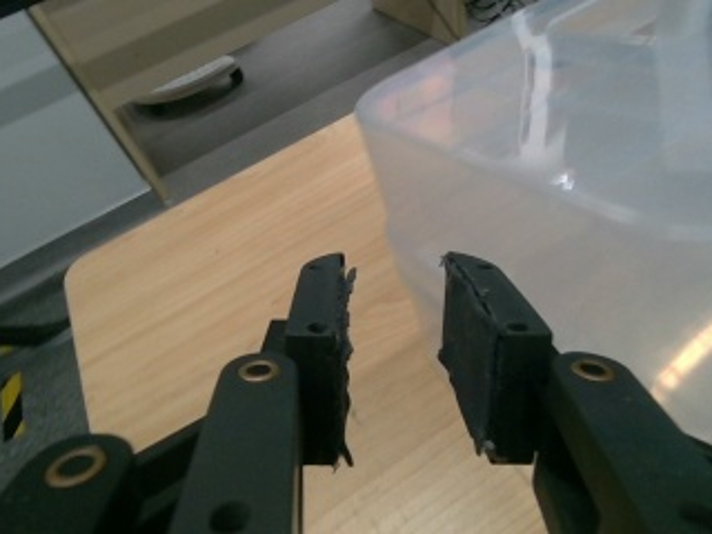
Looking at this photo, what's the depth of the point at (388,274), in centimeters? I'd say 38.4 centimeters.
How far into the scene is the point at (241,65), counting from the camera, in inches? 78.4 inches.
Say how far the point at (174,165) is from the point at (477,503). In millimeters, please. Estimated: 1606 millimeters.
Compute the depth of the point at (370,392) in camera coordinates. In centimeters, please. Close to 32.4 centimeters.
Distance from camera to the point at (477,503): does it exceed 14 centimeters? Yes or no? yes
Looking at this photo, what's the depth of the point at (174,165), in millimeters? 1637 millimeters or so.
